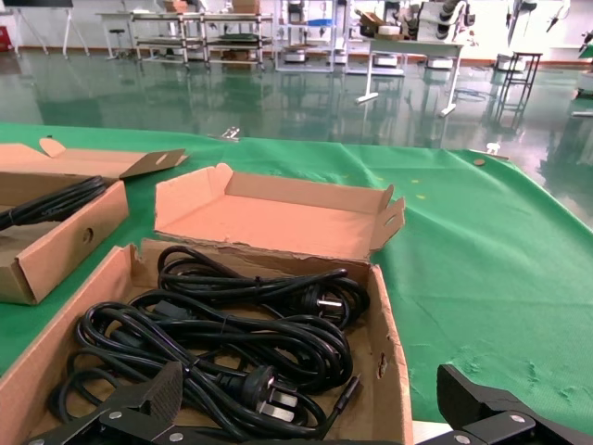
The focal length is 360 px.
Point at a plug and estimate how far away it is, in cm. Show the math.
Pixel: (254, 391)
Opposite edges: (224, 375), (297, 400)
Apparent span = √((297 − 224)² + (400 − 375)²) = 77 px
Actual span ≈ 5.3 cm
Distance from the camera = focal length × actual span / apparent span = 360 × 5.3 / 77 = 24.8 cm
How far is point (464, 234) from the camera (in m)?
0.453
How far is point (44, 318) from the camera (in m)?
0.328
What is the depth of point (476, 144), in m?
2.631
